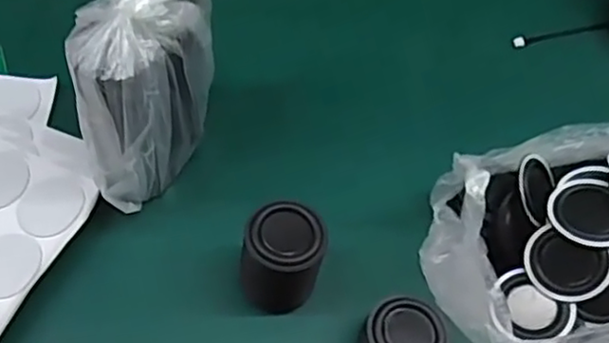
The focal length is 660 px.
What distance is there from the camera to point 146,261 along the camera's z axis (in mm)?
359

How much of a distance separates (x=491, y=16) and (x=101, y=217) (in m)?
0.293

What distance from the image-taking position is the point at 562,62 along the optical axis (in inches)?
18.54

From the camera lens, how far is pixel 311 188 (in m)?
0.424

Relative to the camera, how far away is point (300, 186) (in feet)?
1.383

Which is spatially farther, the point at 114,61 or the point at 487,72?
the point at 487,72

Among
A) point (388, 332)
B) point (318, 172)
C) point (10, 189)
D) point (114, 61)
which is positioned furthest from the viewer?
point (318, 172)

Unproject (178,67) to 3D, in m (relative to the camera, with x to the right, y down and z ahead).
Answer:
(-0.061, -0.050, 0.317)

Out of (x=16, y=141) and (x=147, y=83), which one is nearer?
(x=147, y=83)

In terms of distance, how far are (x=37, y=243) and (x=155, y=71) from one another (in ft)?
0.403

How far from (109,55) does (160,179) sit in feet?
0.304

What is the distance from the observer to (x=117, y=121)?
12.23 inches

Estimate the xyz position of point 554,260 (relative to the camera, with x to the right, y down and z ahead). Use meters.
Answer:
(0.122, 0.045, 0.351)

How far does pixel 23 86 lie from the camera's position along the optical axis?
41.0 cm

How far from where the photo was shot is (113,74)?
29.1 cm

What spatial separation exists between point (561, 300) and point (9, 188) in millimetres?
303

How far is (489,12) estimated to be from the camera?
471 mm

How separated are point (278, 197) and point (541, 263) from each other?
15.0 cm

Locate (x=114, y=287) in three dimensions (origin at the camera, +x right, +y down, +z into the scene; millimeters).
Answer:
(-103, 63, 345)

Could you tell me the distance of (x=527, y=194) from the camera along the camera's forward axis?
359 mm

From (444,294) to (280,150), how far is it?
146 millimetres

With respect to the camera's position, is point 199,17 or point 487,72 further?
point 487,72

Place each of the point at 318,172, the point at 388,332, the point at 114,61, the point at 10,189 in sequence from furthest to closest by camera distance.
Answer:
1. the point at 318,172
2. the point at 10,189
3. the point at 388,332
4. the point at 114,61
